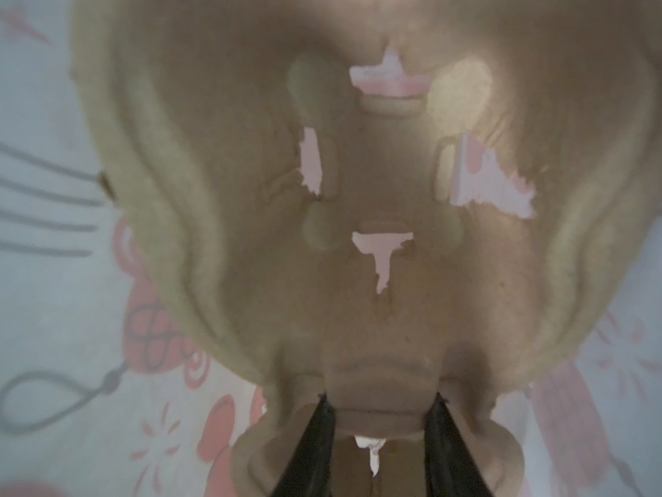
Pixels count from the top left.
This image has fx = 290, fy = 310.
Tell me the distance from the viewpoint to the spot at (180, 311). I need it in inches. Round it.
Measured from the camera, the spot at (180, 311) is 3 inches away.
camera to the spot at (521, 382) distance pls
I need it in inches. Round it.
The range from the camera to the spot at (521, 382) is 3 inches.
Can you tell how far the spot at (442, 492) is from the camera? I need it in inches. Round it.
The estimated depth of the spot at (442, 492) from the camera is 2 inches.
